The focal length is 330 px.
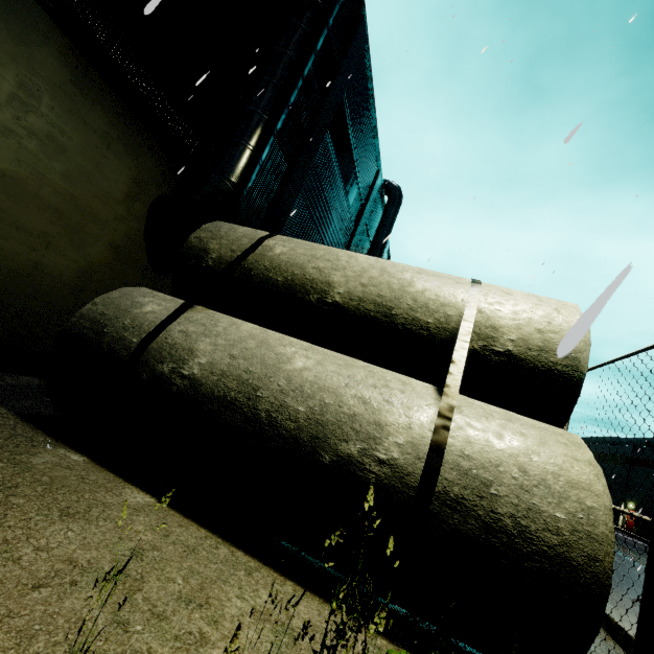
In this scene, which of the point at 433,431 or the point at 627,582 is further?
the point at 627,582

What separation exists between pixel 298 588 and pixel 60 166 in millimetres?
6590

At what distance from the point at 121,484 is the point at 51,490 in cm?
61

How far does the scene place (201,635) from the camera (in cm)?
180

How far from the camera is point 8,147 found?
4.60 metres

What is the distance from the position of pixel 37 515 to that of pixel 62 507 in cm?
20

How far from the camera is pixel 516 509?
2.46 m

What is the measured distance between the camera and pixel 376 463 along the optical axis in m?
2.74

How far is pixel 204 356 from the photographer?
11.4 ft

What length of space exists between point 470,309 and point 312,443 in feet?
7.85

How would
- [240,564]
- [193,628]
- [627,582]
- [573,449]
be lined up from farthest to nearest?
1. [627,582]
2. [573,449]
3. [240,564]
4. [193,628]

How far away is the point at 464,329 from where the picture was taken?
12.1 ft

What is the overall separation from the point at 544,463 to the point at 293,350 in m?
2.43

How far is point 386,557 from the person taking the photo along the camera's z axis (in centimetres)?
264

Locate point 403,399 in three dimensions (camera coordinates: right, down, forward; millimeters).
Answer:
(714, 672, 3117)

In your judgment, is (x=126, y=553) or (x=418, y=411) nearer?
(x=126, y=553)

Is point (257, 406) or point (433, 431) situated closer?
point (433, 431)

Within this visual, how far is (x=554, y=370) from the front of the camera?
3.57m

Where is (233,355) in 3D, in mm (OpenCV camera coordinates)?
(-974, 296, 3481)

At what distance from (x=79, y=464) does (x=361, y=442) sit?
2.68 m

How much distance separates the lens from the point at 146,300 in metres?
4.24

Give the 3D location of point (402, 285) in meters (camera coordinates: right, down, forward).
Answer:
(0.97, -0.53, 4.29)

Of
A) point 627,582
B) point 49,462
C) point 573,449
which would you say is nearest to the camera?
point 573,449
